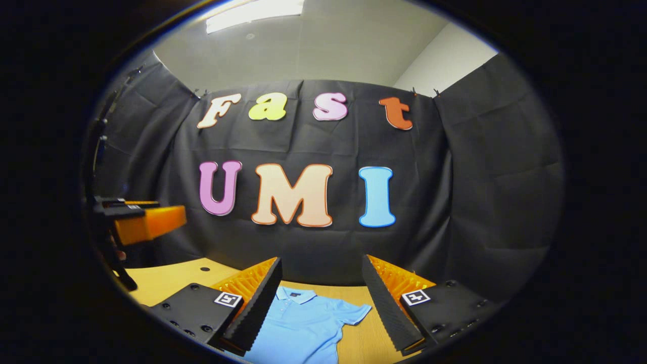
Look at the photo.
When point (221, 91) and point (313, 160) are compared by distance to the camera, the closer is point (313, 160).
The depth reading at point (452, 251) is 60.0cm.
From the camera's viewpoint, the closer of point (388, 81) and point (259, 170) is point (259, 170).
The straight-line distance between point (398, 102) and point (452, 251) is 113.5cm.
